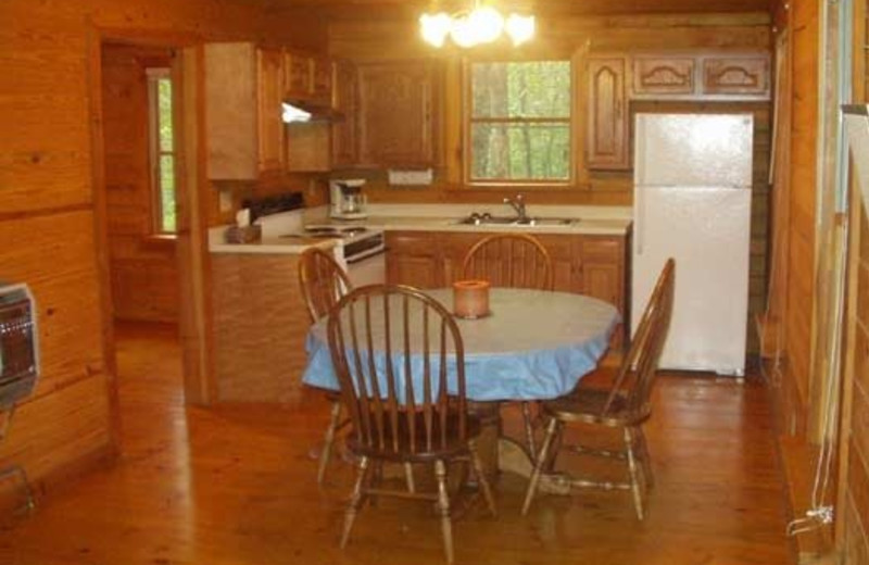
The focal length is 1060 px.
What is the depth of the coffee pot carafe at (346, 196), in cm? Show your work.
Opposite edges: (348, 178), (348, 218)
Actual size ≈ 25.6 cm
Size in the image = 218 - 178 = 40 px
Depth = focal length × actual size / size in the image = 1060 × 25.6 / 40 = 678.4 cm
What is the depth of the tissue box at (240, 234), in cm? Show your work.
Opposite edges: (224, 235), (261, 233)
Actual size ≈ 19.3 cm
Size in the image = √((261 - 224)² + (235 - 233)²) = 37 px
Depth = focal length × actual size / size in the image = 1060 × 19.3 / 37 = 552.9 cm
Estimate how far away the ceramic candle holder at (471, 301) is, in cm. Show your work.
Opposite edges: (471, 280), (471, 319)
Actual size ≈ 14.3 cm
Size in the image = 319 - 280 = 39 px
Depth = focal length × actual size / size in the image = 1060 × 14.3 / 39 = 388.7 cm
